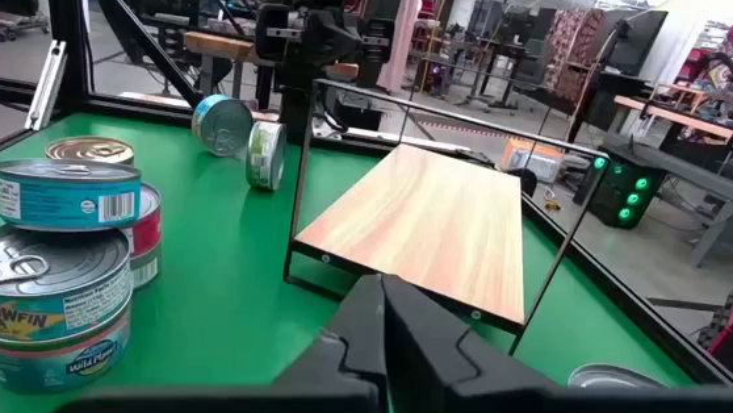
If y counts upward from the bottom of the image, does max(y of the tin beneath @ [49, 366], y of the silver lid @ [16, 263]) equal the y of the tin beneath?
No
In a coordinate system for this image where y increases upward, would the silver lid get a lower y value than the tin beneath?
No
